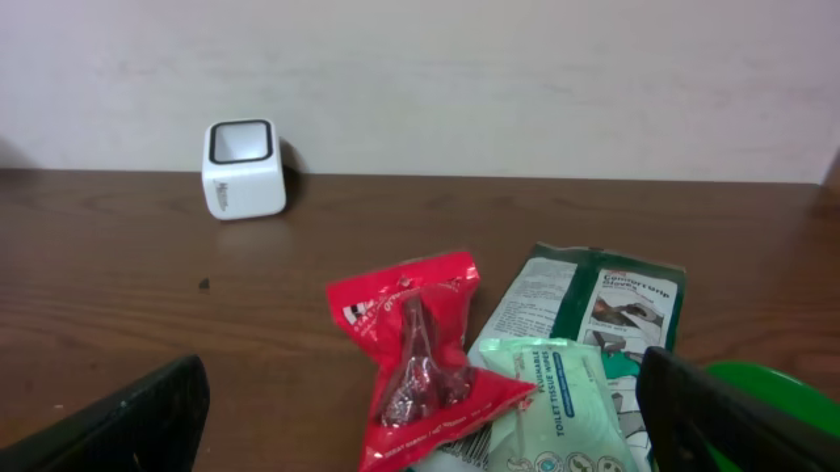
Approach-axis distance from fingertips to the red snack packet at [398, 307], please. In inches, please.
6.2 inches
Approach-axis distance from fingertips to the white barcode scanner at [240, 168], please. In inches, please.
15.2 inches
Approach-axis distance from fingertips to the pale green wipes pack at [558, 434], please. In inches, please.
3.5 inches
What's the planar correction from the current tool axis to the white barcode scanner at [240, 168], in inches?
Left by 7.8 inches, down by 2.3 inches
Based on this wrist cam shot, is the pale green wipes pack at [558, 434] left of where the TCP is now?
No
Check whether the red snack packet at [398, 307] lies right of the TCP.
No
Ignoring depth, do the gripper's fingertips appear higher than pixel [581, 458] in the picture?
Yes
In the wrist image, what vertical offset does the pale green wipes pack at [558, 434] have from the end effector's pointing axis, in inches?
Down by 4.6 inches
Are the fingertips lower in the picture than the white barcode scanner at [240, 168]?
Yes
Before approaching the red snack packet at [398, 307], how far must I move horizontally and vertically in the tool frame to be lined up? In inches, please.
Left by 0.5 inches, down by 3.4 inches
